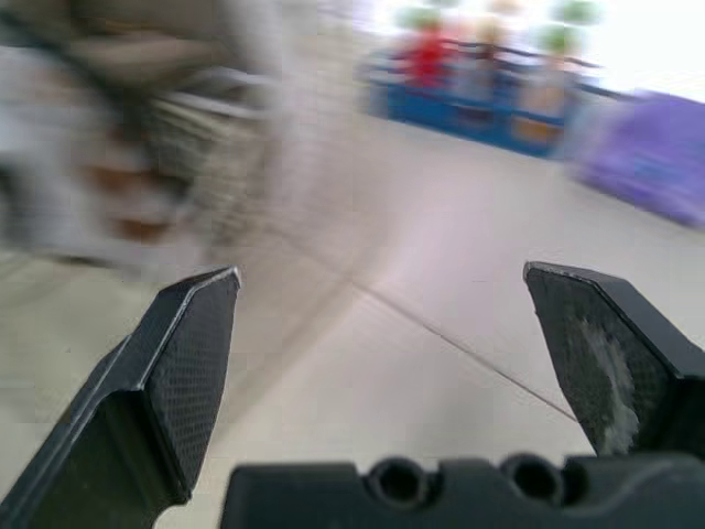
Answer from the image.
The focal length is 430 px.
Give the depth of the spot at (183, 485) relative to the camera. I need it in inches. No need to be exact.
3

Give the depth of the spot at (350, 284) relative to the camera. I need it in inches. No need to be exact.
15

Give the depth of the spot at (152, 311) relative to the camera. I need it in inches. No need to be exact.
3

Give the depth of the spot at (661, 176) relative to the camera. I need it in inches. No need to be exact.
14

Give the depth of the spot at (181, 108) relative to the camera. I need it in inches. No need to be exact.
8

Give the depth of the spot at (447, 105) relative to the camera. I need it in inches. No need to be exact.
19

